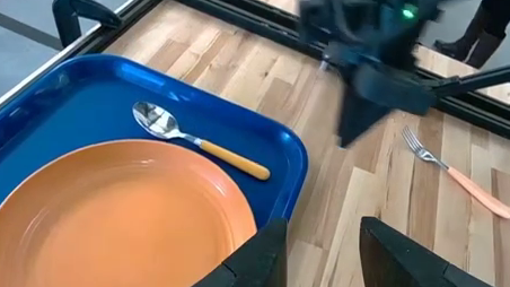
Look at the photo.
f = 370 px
1. Identify whether the spoon is left or right of the gripper in the image.
Left
2. Camera view: the plate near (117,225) left or right of the gripper?
Left
3. Does the TCP fall short of the spoon after 200 mm along its heading? Answer yes or no.
Yes
